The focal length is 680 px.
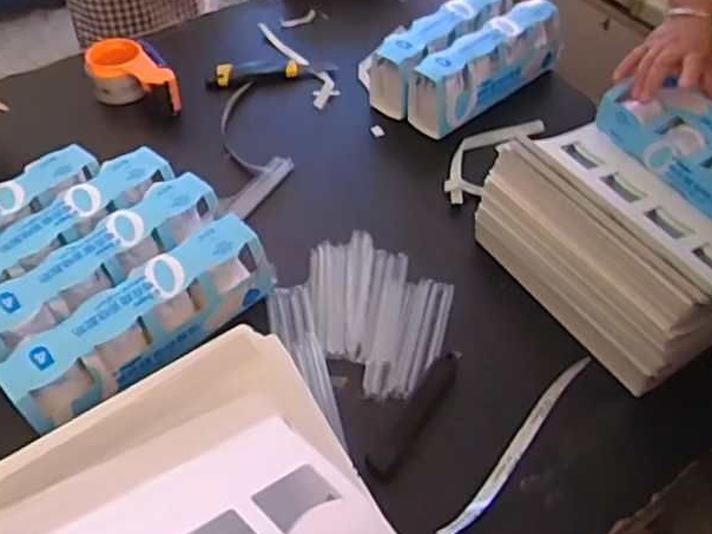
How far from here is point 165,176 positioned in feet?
2.600

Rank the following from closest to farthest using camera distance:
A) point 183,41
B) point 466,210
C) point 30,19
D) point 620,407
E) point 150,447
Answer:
point 150,447
point 620,407
point 466,210
point 183,41
point 30,19

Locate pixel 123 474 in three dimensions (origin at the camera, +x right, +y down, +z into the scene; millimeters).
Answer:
(-159, 141, 483)

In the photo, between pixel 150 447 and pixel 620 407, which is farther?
pixel 620 407

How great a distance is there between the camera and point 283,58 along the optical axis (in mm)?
1049

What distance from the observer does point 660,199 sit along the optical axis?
755 millimetres

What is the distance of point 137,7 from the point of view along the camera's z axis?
143.6 centimetres

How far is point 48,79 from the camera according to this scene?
0.992 meters

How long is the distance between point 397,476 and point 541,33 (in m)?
0.670

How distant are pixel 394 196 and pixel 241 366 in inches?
16.44

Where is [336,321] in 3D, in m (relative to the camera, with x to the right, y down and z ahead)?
(-0.021, 0.059, 0.757)

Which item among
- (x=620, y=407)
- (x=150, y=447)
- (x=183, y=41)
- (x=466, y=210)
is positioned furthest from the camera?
(x=183, y=41)

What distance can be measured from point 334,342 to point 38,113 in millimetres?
602

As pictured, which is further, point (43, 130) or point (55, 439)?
point (43, 130)

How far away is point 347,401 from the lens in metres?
0.709

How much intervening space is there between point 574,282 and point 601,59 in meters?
0.772

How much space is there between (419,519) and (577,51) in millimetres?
1055

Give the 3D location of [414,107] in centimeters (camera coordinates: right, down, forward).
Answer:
(8.3, -22.7, 95.7)

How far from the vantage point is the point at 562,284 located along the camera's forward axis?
733 mm

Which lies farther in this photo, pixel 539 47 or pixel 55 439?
pixel 539 47

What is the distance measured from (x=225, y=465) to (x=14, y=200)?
43.6cm

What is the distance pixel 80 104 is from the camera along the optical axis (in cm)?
100.4

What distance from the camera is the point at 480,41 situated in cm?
93.2
